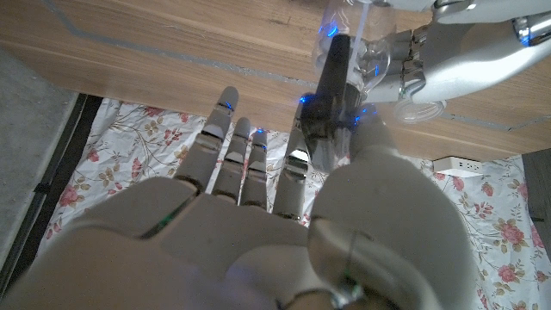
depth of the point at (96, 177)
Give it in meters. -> 0.551 meters
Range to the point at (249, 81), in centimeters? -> 43.9 centimeters
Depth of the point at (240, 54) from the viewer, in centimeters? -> 37.0 centimeters
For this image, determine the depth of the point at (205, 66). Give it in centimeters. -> 40.9 centimeters
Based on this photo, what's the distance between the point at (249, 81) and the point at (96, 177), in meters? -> 0.514 meters
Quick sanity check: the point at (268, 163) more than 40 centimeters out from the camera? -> yes
